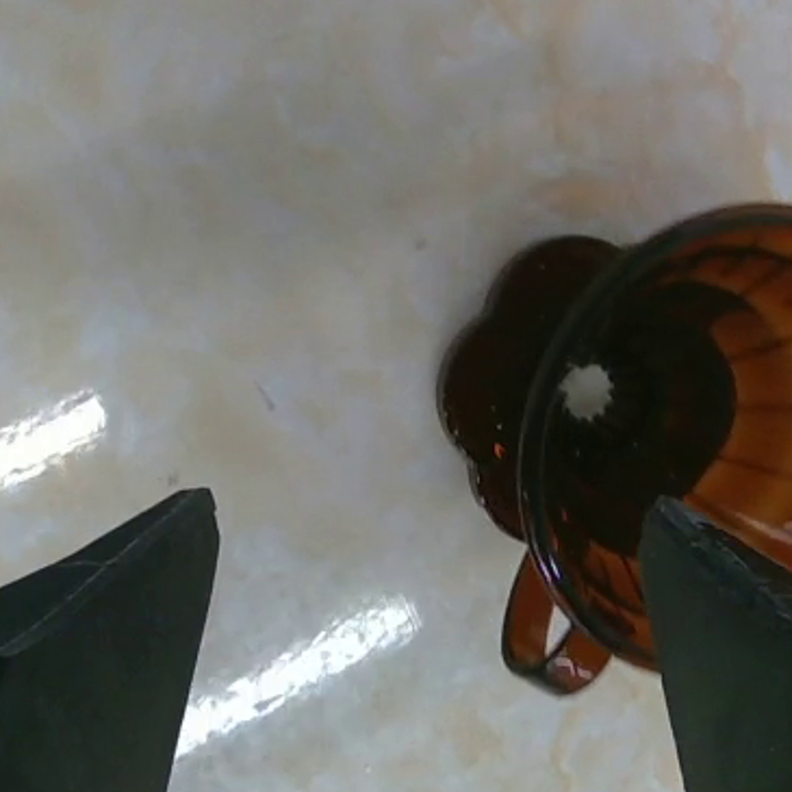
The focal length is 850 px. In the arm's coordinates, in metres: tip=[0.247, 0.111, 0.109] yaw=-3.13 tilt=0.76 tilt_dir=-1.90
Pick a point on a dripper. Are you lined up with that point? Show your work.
Dripper: pixel (732, 419)
Where the gripper would land, going straight down: (324, 424)
Error right in the image ≈ 0.106 m
Error up in the image ≈ 0.002 m
Image right, in the arm's axes = (cos(yaw), sin(yaw)) = (cos(-3.13), sin(-3.13)) = (-1.000, -0.012)
Image up, in the arm's axes = (-sin(yaw), cos(yaw)) = (0.012, -1.000)
Move = error right × image right + error up × image up = 0.106 × (-1.000, -0.012) + 0.002 × (0.012, -1.000) = (-0.106, -0.003) m
New position = tip + move = (0.247, 0.111) + (-0.106, -0.003) = (0.141, 0.108) m
Length of the move = √((-0.106)² + (-0.003)²) = 0.106 m
Lined up (within 0.02 m)? 0.106 ≥ 0.02, so no
